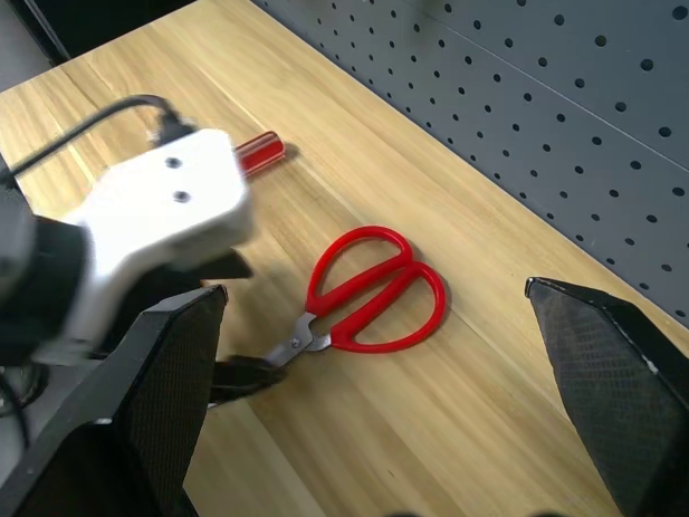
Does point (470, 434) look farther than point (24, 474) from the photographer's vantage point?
Yes

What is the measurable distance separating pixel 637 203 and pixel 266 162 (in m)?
0.25

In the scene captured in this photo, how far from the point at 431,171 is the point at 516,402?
0.17m

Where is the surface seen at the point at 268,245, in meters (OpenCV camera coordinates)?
(-0.054, -0.009, 0.313)

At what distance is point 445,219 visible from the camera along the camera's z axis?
1.040 feet

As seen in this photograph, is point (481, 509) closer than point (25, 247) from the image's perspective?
No

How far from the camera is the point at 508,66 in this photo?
256 millimetres

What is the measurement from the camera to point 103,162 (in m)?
0.36

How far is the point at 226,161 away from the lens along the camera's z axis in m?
0.17

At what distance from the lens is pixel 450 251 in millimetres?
304

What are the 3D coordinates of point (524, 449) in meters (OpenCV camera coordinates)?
(0.100, 0.106, 0.244)

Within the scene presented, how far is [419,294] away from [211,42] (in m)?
0.34

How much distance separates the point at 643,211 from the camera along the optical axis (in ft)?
0.81

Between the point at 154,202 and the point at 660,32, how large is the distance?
222mm

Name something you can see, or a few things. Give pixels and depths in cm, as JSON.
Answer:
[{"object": "red-handled scissors", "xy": [359, 289], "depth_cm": 28.8}]

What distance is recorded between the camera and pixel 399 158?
1.133ft

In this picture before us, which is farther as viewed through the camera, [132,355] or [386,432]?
[386,432]

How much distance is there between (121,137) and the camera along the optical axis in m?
0.37
